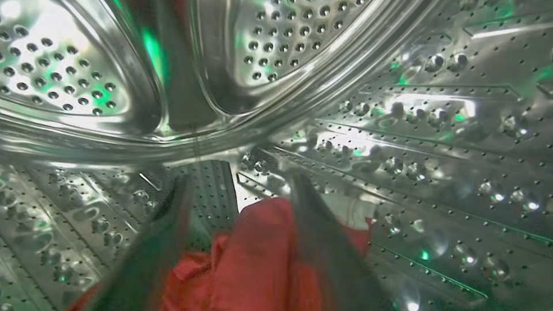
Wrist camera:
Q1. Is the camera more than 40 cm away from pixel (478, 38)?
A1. nope

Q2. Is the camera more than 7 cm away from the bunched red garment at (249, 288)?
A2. yep

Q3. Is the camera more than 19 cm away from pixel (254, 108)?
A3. yep

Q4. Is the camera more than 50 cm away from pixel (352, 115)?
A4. nope

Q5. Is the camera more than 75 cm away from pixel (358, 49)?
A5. nope

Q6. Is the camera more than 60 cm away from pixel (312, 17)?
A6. nope

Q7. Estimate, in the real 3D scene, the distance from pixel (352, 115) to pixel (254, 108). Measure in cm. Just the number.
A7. 11.4

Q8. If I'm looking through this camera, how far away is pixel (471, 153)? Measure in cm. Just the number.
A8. 22.5

